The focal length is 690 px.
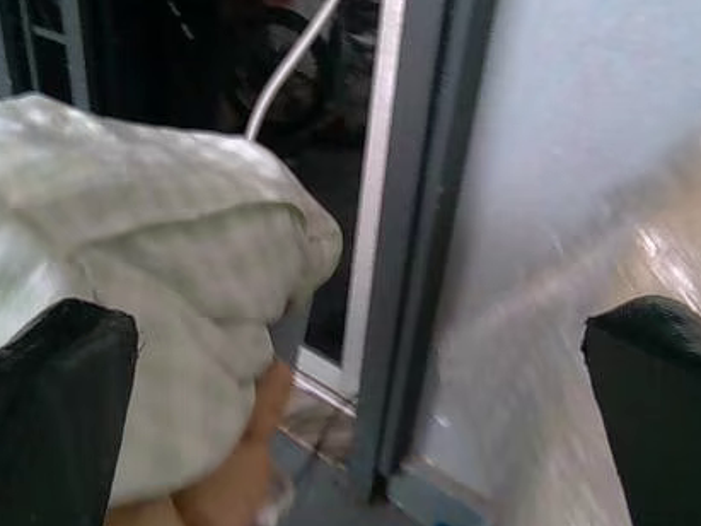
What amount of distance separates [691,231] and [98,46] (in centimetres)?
114.4

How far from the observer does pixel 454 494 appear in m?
0.99

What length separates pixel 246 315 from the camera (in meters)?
0.37

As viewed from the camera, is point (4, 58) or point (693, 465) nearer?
point (693, 465)

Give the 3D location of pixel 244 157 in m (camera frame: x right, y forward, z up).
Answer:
(-0.075, 0.488, 0.074)

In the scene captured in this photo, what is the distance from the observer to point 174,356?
0.29 metres

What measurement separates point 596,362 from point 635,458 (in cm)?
1.6

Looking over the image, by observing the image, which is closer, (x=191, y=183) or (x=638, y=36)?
(x=191, y=183)

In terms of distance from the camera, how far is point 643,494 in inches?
3.62

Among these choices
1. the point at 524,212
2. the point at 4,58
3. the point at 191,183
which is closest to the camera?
the point at 191,183

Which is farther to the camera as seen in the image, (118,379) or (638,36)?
(638,36)

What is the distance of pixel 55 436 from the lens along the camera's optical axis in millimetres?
72

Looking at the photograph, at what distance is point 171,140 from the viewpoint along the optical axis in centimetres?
48.8

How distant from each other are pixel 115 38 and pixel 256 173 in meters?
0.80

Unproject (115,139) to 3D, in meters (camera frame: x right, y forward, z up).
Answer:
(-0.155, 0.449, 0.081)

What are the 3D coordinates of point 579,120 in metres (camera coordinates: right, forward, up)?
(0.227, 0.705, 0.142)

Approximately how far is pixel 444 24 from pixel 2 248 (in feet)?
1.85

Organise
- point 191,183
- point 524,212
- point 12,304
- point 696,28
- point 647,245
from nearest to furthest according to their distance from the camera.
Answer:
point 647,245
point 12,304
point 191,183
point 696,28
point 524,212

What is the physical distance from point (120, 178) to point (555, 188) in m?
0.52

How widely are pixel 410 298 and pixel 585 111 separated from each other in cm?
29.7

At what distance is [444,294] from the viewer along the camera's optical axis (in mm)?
880

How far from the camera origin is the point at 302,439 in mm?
1089

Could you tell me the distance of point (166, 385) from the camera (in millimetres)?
272
